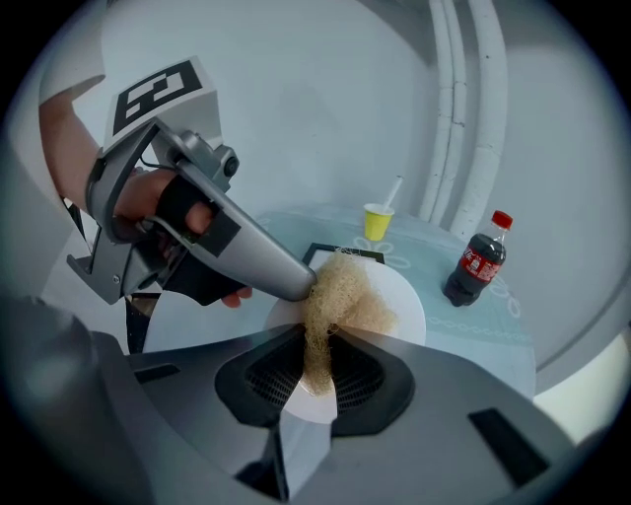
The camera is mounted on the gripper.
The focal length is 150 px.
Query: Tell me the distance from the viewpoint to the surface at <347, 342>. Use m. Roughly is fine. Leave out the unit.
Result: 0.08
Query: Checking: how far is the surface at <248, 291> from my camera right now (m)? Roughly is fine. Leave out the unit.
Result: 0.11
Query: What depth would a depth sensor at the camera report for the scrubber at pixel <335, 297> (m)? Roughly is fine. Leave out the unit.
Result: 0.11
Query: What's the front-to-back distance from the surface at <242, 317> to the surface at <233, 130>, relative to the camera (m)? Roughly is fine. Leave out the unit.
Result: 0.30
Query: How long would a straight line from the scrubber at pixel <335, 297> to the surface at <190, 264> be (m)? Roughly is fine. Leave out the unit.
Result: 0.11
